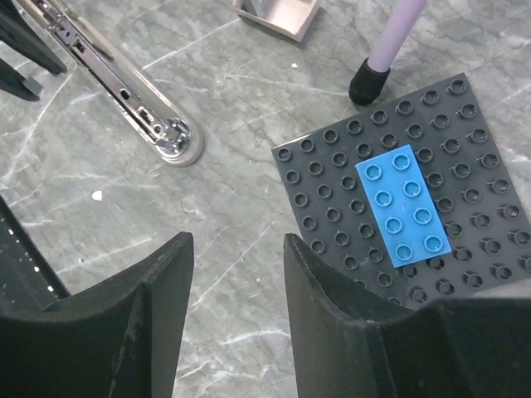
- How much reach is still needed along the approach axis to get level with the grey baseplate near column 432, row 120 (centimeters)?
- Still 9.5 cm.
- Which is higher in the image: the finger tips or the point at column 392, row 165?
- The point at column 392, row 165 is higher in the image.
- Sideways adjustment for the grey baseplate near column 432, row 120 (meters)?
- It's 0.117 m to the right.
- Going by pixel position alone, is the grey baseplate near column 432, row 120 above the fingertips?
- Yes.
